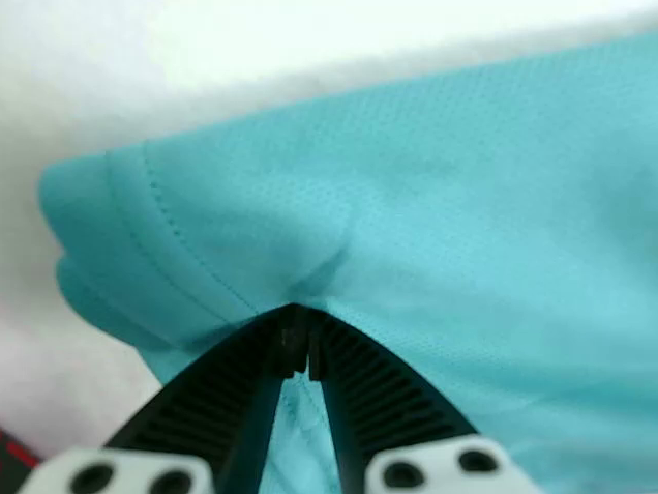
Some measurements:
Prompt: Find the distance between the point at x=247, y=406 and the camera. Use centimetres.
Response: 9.0 centimetres

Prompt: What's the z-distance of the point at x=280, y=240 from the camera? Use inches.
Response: 4.4 inches

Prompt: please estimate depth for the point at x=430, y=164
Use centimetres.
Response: 11.0 centimetres

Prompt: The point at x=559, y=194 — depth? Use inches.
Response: 4.7 inches

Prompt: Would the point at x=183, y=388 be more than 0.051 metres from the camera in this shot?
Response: Yes

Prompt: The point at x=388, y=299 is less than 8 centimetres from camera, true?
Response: No

